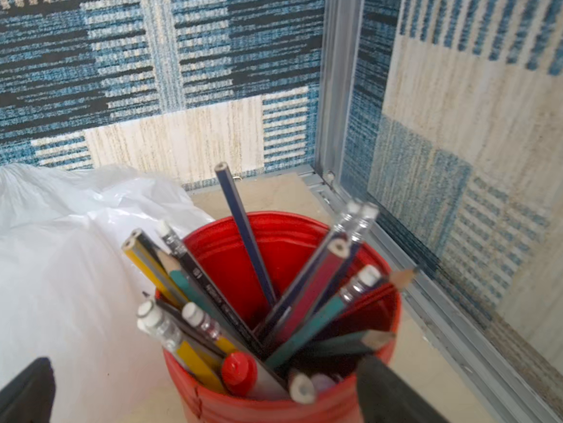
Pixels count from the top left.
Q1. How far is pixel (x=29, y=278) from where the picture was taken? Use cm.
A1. 15.5cm

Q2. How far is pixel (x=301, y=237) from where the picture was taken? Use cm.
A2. 19.6cm

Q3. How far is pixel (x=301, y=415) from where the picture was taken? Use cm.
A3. 12.3cm

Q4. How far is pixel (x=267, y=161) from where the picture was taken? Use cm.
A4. 54.5cm

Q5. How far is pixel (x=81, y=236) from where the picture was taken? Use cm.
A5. 19.2cm

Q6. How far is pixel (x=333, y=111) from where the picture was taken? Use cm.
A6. 49.8cm

